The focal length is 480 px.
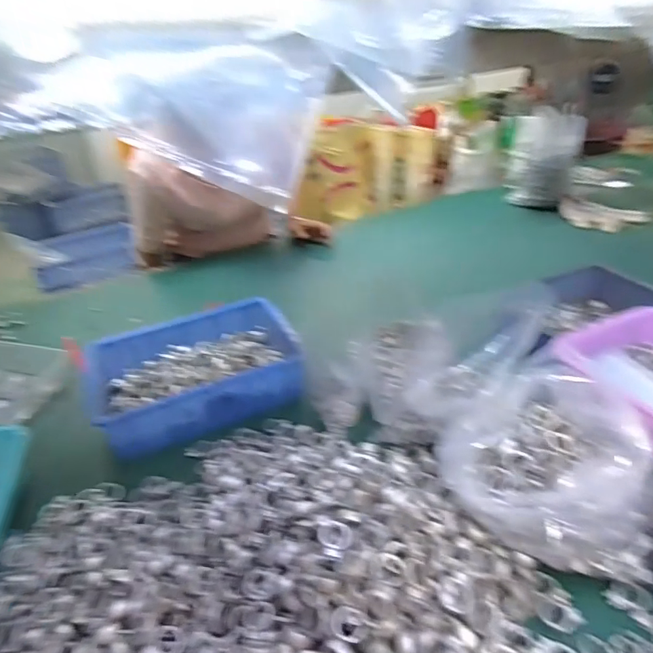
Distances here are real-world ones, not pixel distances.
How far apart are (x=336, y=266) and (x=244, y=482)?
69.1cm

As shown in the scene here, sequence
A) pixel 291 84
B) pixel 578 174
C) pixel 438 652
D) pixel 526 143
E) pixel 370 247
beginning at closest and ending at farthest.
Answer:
1. pixel 291 84
2. pixel 438 652
3. pixel 370 247
4. pixel 578 174
5. pixel 526 143

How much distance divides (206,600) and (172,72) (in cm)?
45.0

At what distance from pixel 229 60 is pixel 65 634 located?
1.722ft

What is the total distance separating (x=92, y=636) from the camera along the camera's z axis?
17.06 inches

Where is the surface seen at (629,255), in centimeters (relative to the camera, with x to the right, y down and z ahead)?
(65.9, -15.5, 105.2)

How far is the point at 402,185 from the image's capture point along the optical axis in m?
2.69

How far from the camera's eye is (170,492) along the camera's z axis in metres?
0.61

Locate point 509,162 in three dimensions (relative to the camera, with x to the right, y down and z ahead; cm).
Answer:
(101.1, -90.6, 267.0)

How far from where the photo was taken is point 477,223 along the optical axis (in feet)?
4.30

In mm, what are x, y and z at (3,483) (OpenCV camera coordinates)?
(-380, 185, 569)

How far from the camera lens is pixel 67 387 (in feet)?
2.73

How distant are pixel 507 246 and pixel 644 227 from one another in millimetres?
305

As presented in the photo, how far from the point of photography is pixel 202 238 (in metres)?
1.28

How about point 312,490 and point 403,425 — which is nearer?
point 312,490

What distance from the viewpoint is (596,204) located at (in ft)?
4.05

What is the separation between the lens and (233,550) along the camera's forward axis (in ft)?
1.59

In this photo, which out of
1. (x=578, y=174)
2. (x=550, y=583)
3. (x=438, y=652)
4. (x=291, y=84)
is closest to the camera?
(x=291, y=84)

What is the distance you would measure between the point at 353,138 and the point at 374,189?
1.017ft

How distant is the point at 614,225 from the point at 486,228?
0.30 m

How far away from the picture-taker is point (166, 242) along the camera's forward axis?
1.22m

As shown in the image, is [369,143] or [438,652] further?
[369,143]

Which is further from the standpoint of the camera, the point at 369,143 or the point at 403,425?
the point at 369,143
